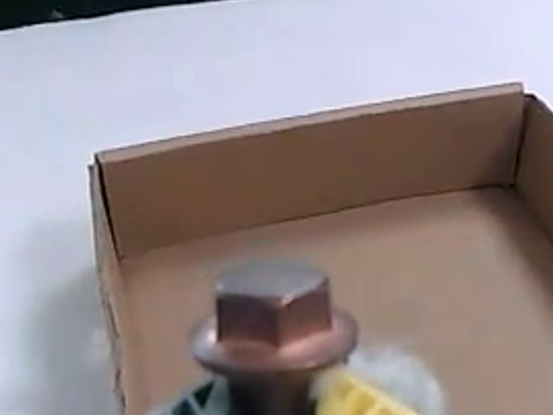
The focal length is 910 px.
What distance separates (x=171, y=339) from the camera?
275 millimetres

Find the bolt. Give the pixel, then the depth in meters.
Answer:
[272,322], 0.109 meters

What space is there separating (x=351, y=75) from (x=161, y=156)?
0.406ft

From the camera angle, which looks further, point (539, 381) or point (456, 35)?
point (456, 35)

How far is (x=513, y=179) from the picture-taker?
33.0 centimetres

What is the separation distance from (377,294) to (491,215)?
0.184 ft

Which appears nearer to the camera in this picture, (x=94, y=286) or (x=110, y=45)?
(x=94, y=286)

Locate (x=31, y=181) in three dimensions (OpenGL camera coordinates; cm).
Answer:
(-9.0, 1.0, -34.1)

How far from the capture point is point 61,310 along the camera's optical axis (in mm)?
295

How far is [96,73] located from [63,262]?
0.358 ft

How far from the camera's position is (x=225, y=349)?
0.113m

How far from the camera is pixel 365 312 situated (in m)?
0.282

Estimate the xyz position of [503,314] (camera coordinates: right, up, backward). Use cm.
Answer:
(7.0, -3.3, -27.9)

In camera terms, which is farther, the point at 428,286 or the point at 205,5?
the point at 205,5

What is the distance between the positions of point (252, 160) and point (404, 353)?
0.259 feet

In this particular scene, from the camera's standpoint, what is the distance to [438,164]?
1.043 ft

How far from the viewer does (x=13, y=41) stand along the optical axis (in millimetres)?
410

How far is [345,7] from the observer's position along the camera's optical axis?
41.9cm
